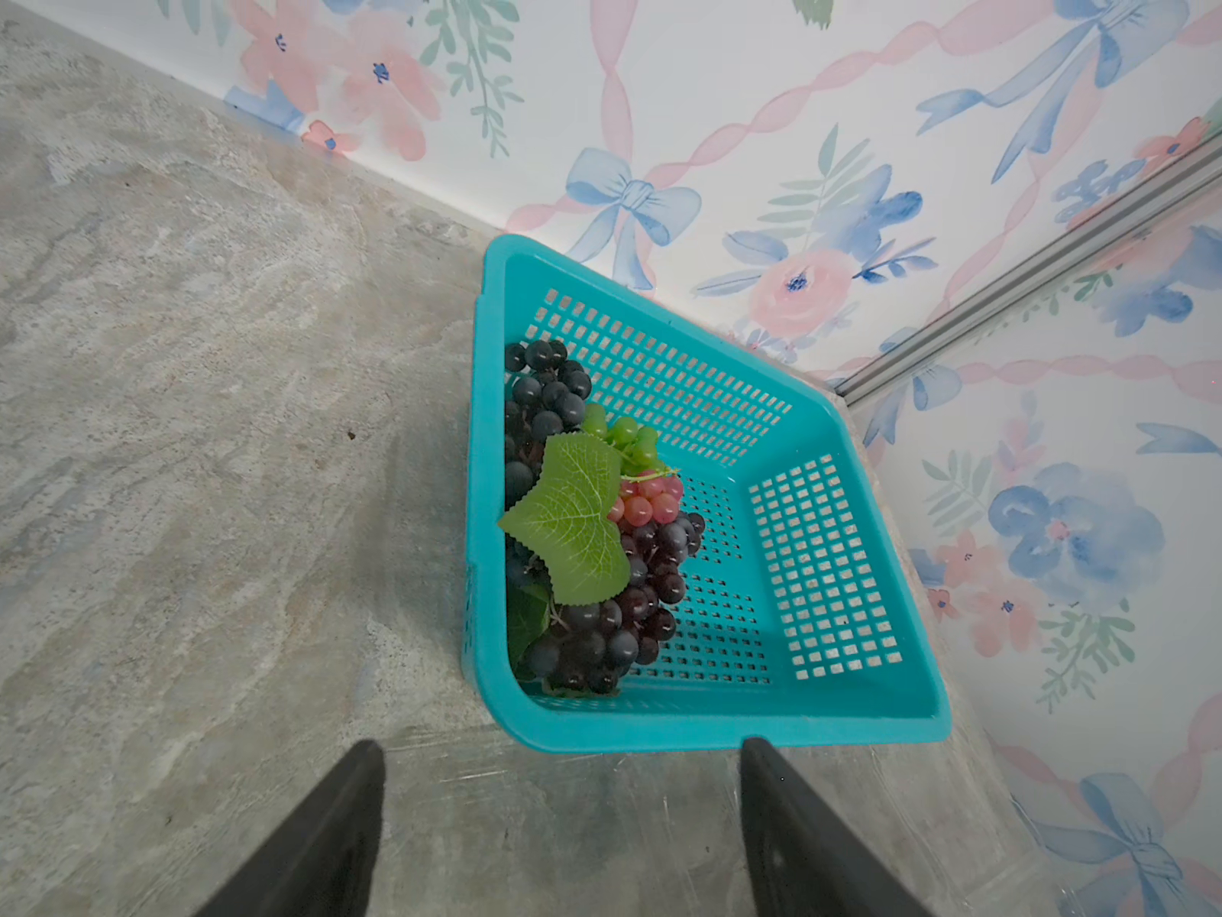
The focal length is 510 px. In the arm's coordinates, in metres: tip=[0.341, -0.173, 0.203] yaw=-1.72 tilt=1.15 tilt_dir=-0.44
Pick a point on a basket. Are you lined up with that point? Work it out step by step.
Basket: pixel (636, 734)
Where the gripper would land, going straight down: (337, 810)
Gap right in the image: about 0.086 m
Gap up in the image: about 0.021 m
Image right, in the arm's axes = (cos(yaw), sin(yaw)) = (cos(-1.72), sin(-1.72)) = (-0.149, -0.989)
Image up, in the arm's axes = (-sin(yaw), cos(yaw)) = (0.989, -0.149)
Move = gap right * image right + gap up * image up = 0.086 * (-0.149, -0.989) + 0.021 * (0.989, -0.149) = (0.008, -0.088) m
Goal = tip + move = (0.341, -0.173) + (0.008, -0.088) = (0.349, -0.261) m
Length of the move = sqrt(0.008^2 + (-0.088)^2) = 0.088 m
Lined up (within 0.02 m)? 0.088 >= 0.02, so no
